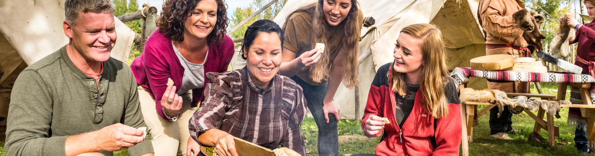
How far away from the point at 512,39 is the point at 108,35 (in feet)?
13.9

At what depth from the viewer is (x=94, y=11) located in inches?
91.0

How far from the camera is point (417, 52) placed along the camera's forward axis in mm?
2672

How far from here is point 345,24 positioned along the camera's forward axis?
3055mm

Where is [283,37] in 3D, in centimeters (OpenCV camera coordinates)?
(-9, -27, 291)

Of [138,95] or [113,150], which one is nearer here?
[113,150]

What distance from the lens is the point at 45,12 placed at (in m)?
3.17

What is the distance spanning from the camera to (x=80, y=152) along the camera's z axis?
217 centimetres

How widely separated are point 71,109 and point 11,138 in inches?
12.3

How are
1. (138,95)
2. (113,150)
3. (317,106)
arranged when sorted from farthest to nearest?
(317,106) → (138,95) → (113,150)

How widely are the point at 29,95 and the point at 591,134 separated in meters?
5.25

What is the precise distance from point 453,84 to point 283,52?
113cm

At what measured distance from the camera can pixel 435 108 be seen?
264 centimetres

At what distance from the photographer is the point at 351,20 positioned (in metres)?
3.07

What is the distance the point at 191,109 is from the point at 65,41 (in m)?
1.15

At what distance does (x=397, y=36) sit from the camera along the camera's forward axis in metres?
3.61

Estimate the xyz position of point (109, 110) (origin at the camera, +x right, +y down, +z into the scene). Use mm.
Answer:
(-1055, 186, 2434)

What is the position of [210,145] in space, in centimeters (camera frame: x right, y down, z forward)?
(-50, 39, 250)

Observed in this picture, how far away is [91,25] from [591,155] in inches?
209

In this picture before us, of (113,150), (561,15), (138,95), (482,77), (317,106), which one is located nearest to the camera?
(113,150)

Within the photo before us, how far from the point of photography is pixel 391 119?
2.80 metres

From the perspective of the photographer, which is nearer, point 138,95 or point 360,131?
point 138,95

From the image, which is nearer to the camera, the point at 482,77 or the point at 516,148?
the point at 482,77
